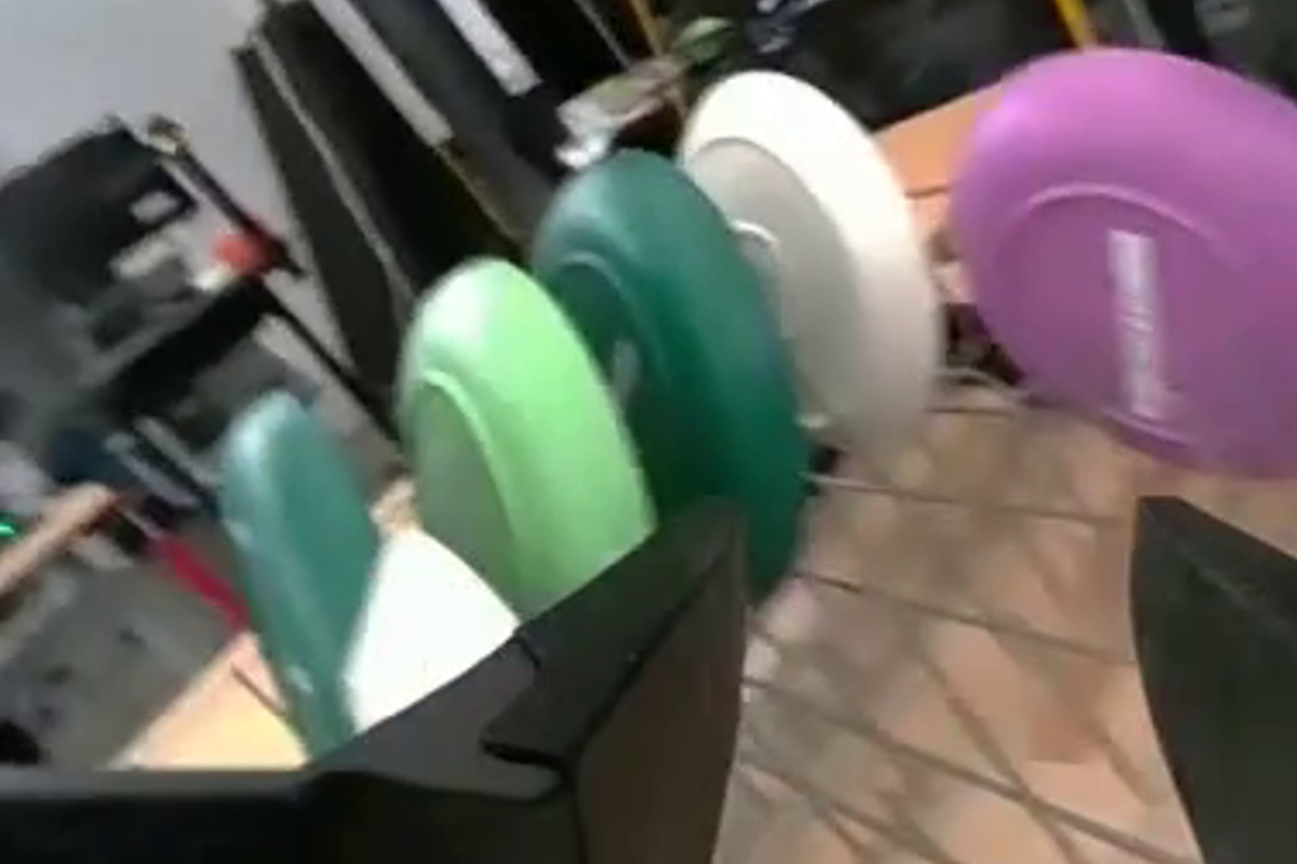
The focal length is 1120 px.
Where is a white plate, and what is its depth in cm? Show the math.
Position in the image: (789, 170)
Edge pixels: (743, 75), (913, 428)
Size in pixels = sqrt((913 - 743)^2 + (428 - 75)^2) = 392 px
True size ≈ 20.9 cm
Distance from the camera = focal length * true size / size in pixels = 1120 * 20.9 / 392 = 59.7 cm
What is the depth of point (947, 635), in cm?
54.5
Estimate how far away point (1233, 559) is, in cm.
8.8
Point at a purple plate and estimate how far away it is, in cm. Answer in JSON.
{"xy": [1188, 239], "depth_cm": 35.4}
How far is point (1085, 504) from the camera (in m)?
0.548
